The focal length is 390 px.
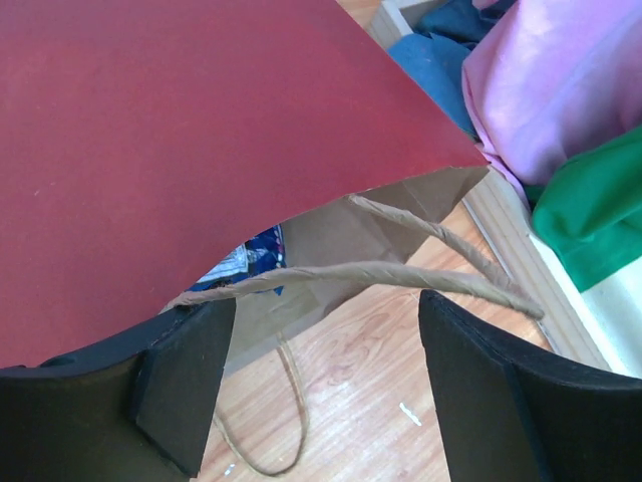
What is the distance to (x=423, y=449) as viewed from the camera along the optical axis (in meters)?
0.338

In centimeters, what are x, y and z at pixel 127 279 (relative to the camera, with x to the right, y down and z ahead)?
(-9.1, 1.6, 17.8)

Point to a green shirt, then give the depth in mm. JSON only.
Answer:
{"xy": [592, 211], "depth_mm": 326}

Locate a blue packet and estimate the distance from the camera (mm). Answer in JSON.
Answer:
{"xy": [251, 256], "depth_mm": 288}

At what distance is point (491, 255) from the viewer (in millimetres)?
414

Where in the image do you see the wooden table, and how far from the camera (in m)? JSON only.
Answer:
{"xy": [351, 382], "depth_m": 0.336}

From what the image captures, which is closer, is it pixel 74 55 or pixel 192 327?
pixel 192 327

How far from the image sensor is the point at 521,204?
374 mm

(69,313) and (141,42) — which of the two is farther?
(141,42)

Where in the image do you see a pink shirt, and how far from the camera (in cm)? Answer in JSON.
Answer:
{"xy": [562, 90], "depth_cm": 32.1}

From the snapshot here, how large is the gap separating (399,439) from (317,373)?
9.2cm

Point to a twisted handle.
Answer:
(381, 273)

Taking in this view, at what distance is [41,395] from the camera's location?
51mm

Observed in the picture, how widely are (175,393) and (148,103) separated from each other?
172 mm

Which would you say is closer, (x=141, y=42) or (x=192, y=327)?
(x=192, y=327)

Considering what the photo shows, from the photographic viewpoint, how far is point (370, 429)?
330mm

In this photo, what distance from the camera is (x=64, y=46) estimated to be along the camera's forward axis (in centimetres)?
21.7

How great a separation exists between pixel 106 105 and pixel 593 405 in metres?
0.239

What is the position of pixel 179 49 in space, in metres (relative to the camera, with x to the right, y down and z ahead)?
(-0.086, -0.113, 0.225)

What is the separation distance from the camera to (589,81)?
1.071 ft

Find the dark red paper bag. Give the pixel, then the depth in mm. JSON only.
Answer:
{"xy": [181, 131], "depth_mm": 206}

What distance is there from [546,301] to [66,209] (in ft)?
1.316

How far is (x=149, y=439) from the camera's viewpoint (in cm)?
8.1
